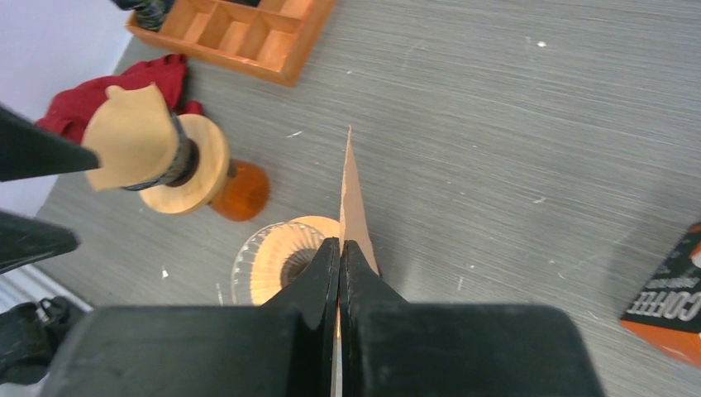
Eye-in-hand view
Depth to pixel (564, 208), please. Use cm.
41.4 cm

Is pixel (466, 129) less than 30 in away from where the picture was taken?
Yes

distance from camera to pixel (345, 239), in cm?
14.0 cm

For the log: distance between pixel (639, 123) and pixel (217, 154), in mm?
485 mm

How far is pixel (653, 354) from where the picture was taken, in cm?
36.1 cm

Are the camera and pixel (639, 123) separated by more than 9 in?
Yes

